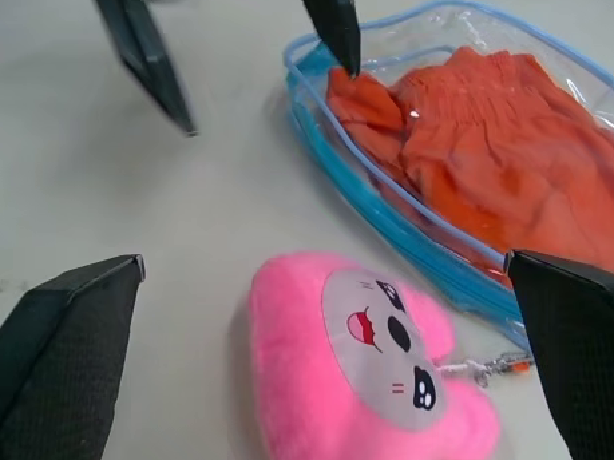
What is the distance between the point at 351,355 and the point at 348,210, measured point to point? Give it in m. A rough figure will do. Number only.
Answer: 0.14
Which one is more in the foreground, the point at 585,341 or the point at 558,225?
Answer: point at 585,341
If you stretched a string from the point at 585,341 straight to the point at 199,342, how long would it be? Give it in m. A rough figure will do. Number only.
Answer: 0.18
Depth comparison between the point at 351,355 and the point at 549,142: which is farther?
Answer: point at 549,142
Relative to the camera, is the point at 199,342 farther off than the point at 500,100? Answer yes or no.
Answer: no
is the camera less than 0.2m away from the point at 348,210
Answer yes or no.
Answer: no
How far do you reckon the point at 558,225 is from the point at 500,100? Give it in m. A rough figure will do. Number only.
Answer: 0.10
